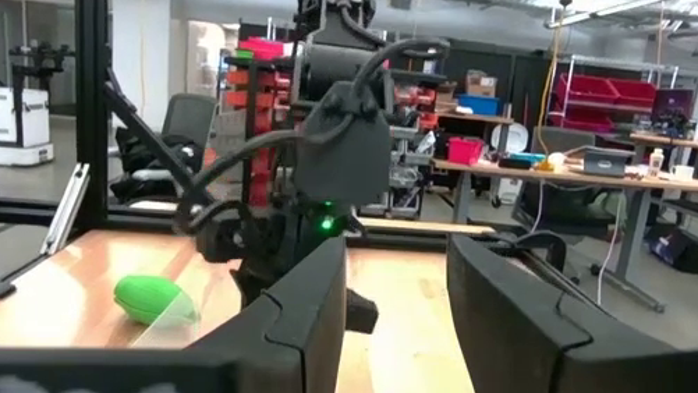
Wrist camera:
depth of the surface at (496, 141) relative to the surface at (659, 293), how much more
[A] 0.60 metres
[B] 1.20 metres
[C] 0.84 metres
[D] 0.42 metres
[C]
How long would a straight line from the surface at (659, 293) to the surface at (496, 141) be?
[A] 3.26 metres
[B] 4.72 metres
[C] 1.56 metres
[D] 2.25 metres
[C]
The surface at (619, 114) is how far from the camera?
[A] 4.14 metres
[B] 2.28 metres
[A]
Which sits further from the lens, the surface at (636, 110) or the surface at (588, 55)?
[A] the surface at (588, 55)
[B] the surface at (636, 110)
[A]
